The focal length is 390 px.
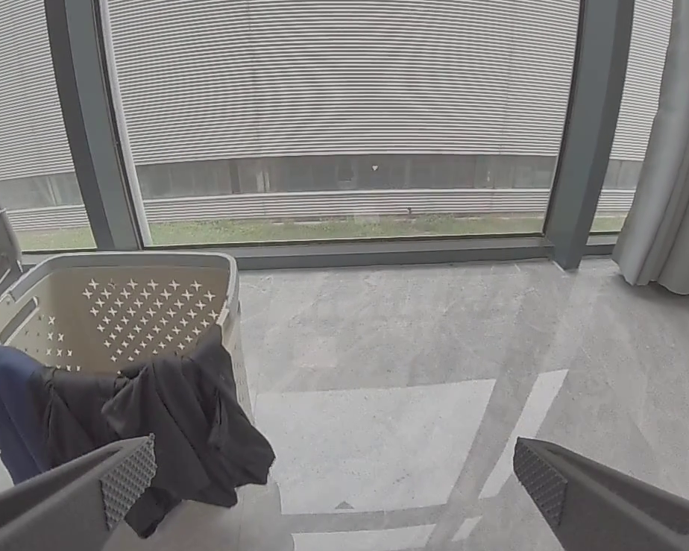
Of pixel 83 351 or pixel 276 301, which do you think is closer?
pixel 83 351

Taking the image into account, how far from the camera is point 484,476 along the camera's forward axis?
0.639 metres

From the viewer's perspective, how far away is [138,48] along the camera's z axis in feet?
2.949

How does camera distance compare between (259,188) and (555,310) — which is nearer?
(555,310)

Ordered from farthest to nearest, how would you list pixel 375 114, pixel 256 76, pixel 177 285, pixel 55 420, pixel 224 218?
1. pixel 224 218
2. pixel 375 114
3. pixel 256 76
4. pixel 177 285
5. pixel 55 420

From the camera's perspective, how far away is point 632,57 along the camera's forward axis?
93.5 cm

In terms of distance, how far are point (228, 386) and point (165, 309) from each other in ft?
0.929

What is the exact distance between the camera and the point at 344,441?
711mm

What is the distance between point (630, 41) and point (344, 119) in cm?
93.4

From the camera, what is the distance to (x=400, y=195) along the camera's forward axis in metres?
1.220

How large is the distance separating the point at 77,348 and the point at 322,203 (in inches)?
31.96

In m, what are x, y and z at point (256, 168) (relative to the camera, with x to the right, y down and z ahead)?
(-0.265, -0.323, 1.134)

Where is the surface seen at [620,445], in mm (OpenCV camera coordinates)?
(560, 351, 663)

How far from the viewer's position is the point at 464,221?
4.234 ft

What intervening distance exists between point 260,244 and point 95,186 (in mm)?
545

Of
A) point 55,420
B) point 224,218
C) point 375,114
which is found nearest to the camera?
point 55,420

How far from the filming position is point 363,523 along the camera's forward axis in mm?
574

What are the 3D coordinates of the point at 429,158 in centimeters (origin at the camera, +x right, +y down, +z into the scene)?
(26.5, -36.0, 115.9)

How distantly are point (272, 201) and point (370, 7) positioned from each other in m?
0.642

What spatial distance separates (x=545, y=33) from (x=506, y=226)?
64.9cm

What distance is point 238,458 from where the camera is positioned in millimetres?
447

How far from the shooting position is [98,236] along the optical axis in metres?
1.028

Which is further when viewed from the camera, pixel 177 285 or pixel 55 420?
pixel 177 285
